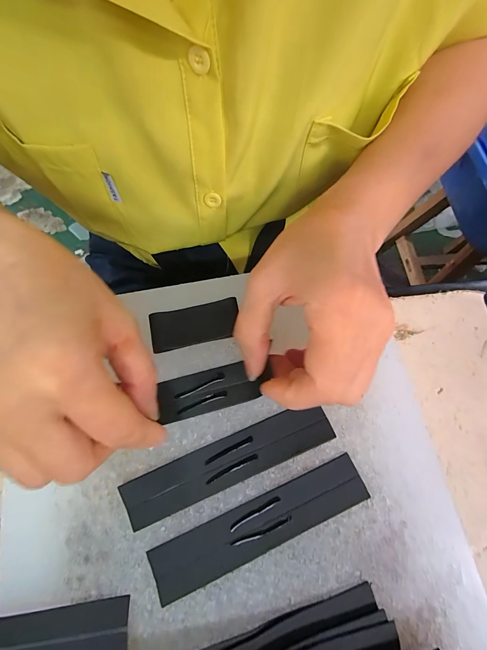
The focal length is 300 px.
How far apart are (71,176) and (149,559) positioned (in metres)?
0.24

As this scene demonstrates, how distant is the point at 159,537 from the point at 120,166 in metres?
0.23

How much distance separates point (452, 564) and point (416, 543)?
0.02m

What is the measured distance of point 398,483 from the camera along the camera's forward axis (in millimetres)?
176

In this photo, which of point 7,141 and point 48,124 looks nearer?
point 48,124

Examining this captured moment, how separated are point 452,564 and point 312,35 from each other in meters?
0.29

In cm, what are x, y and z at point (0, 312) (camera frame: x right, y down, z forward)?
(-9.1, -0.5, 11.1)

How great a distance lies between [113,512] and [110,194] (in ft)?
0.68

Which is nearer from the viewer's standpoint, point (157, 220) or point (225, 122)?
point (225, 122)

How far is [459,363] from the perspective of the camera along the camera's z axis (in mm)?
217

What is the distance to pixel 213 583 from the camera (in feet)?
0.52

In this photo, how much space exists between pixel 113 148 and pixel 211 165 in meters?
0.06

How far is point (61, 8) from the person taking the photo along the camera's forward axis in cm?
13.7

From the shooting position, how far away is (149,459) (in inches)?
6.98

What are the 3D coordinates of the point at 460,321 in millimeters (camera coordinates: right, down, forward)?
(168, -3, 228)

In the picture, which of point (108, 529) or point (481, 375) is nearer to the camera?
point (108, 529)

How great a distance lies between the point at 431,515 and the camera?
17.1 cm

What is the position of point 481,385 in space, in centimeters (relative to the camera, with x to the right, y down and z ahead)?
(17.1, 4.3, 21.3)

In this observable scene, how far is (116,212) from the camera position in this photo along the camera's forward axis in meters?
0.23

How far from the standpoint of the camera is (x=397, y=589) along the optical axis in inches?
6.26

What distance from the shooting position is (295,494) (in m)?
0.17
